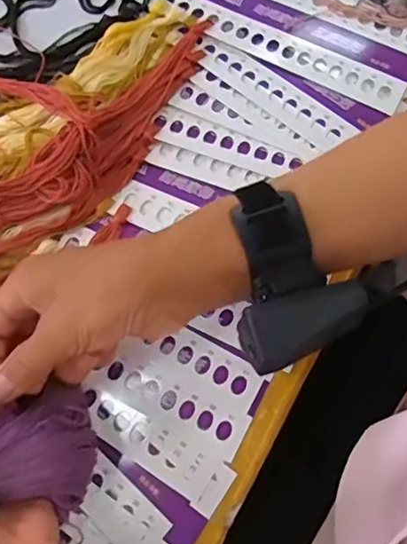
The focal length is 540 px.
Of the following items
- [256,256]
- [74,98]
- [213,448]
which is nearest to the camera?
[256,256]

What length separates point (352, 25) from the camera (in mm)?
407

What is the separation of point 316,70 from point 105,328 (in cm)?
25.5

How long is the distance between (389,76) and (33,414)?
33.3 cm

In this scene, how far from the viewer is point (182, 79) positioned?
41.1cm

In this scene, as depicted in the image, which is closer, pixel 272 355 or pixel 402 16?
pixel 272 355

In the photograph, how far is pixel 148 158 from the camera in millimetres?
402

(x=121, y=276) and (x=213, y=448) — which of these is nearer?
(x=121, y=276)

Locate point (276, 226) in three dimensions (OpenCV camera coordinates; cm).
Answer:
(3.8, -2.4, 28.1)

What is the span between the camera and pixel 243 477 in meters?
0.353

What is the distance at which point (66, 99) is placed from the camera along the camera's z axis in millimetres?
389

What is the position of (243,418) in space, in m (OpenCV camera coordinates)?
(0.026, 0.093, 0.358)

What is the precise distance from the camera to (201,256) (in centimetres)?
28.9

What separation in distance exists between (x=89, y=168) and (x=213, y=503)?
236 mm

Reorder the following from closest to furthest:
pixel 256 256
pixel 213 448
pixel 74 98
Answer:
pixel 256 256 < pixel 213 448 < pixel 74 98

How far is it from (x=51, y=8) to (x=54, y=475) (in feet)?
1.159

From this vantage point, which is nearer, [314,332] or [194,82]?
[314,332]

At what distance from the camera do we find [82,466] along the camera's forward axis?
0.325 metres

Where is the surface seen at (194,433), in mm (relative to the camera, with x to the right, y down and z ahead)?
(-5, 102, 359)

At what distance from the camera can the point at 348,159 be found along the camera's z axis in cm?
29.3

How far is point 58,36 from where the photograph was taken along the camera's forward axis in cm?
43.4

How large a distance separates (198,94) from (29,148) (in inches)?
5.11

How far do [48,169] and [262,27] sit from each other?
198 mm
